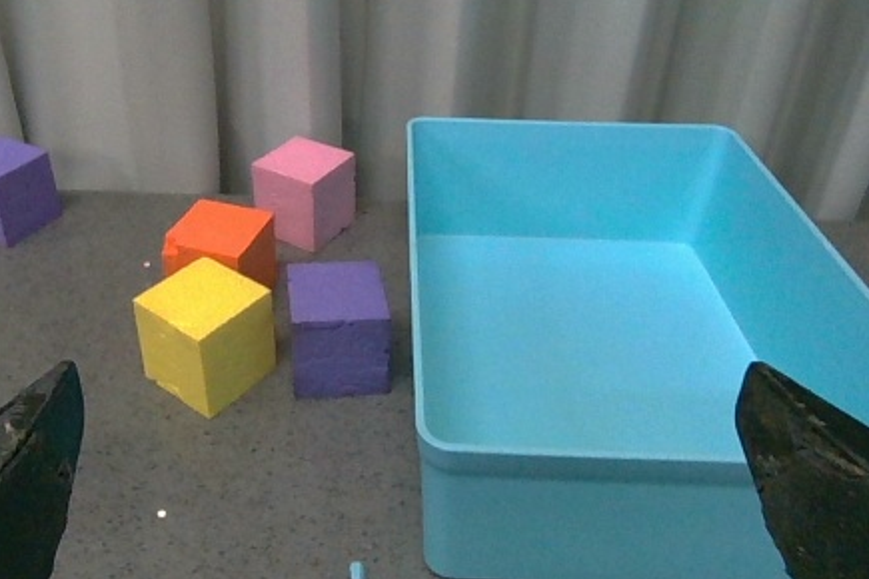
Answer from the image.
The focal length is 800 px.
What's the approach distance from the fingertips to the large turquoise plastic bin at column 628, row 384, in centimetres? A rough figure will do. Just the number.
30

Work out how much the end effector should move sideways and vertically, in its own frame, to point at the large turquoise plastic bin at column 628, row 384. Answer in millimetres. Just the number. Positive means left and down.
-177, 273

